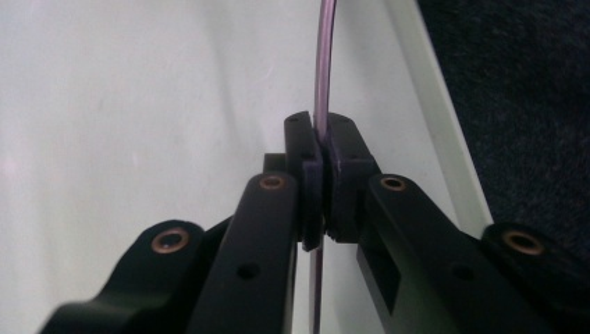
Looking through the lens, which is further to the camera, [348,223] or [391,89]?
[391,89]

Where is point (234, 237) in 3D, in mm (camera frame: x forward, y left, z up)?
(61, 12, -14)

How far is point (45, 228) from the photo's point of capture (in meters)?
0.159

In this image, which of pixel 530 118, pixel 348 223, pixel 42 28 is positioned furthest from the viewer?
pixel 42 28

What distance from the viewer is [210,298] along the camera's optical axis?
0.159 ft

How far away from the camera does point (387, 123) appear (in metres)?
0.152

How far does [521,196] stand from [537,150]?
0.026 metres

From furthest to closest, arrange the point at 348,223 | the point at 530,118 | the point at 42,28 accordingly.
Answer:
the point at 42,28 > the point at 530,118 > the point at 348,223

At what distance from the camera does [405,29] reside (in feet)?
0.513

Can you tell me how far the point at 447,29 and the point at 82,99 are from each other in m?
0.202

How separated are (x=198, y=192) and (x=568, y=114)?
0.616 ft

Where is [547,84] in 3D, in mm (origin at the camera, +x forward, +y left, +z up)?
(142, -121, 39)

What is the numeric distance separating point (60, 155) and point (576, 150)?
27.0 centimetres

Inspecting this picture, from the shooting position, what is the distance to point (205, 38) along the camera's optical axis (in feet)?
0.548

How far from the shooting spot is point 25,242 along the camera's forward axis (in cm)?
15.9

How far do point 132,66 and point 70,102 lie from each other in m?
0.041

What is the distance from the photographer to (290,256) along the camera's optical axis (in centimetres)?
5.7

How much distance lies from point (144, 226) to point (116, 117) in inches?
2.44

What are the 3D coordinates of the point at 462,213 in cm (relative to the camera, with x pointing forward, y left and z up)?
(14.2, -8.0, -2.2)

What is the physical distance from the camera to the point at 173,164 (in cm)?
15.9

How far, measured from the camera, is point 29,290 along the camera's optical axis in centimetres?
15.5

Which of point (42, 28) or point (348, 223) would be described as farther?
point (42, 28)
